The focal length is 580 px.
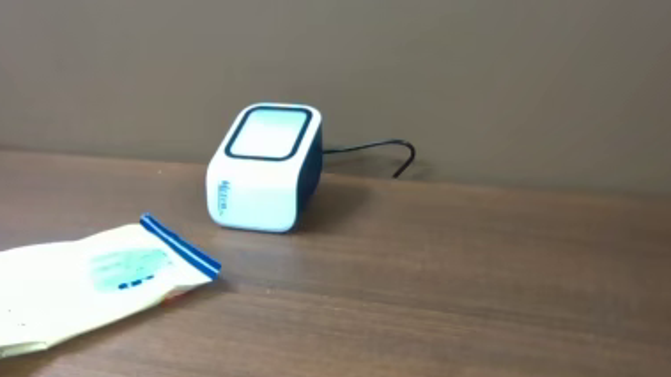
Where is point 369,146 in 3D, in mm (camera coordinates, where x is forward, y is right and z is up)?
(641, 38, 47)

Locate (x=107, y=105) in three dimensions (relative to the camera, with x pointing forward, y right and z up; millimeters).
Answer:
(713, -278, 101)

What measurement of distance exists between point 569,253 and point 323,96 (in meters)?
0.304

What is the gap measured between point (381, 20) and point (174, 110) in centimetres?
27.3

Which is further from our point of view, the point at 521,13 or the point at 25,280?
the point at 521,13

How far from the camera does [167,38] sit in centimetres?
65.4

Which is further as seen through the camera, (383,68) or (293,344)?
(383,68)

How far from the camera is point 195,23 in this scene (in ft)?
2.094

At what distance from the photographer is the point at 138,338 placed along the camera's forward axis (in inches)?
15.73

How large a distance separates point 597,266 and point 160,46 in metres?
0.511

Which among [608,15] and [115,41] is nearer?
[608,15]

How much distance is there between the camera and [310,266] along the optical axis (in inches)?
18.76

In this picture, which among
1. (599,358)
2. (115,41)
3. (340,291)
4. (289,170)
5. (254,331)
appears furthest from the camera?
(115,41)

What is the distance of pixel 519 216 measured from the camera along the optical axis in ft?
1.767

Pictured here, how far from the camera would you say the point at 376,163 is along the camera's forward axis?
64.7 cm

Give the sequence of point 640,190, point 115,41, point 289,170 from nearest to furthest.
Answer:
point 289,170, point 640,190, point 115,41

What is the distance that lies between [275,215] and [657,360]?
32.0cm

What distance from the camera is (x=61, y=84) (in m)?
0.719

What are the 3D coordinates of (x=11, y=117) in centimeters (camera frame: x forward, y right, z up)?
(76.1, -42.0, 9.2)

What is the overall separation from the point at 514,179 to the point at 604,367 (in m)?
0.286

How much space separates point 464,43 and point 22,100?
0.557 meters

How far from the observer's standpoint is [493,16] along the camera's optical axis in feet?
1.802

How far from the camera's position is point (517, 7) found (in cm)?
54.0
